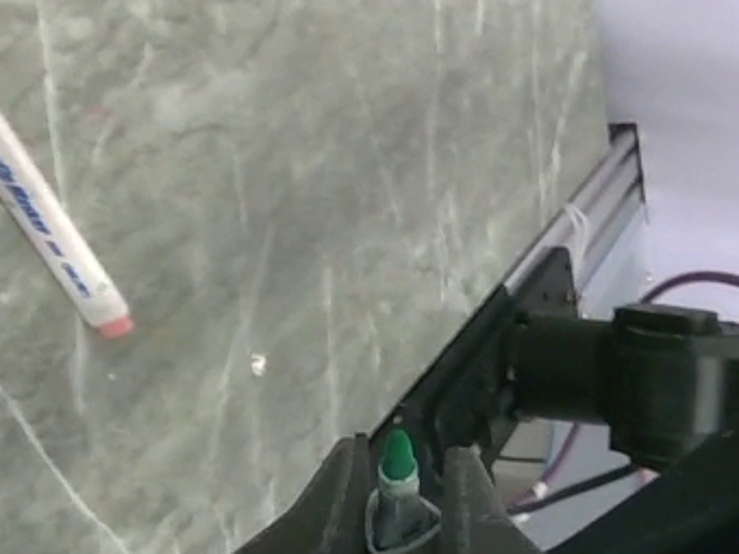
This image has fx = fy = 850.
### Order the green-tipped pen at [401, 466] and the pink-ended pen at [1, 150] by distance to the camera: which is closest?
green-tipped pen

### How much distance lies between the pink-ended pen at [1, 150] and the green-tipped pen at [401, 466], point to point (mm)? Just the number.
165

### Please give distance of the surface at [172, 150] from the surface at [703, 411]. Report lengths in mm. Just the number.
281

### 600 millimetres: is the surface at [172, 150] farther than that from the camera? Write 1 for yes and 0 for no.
0

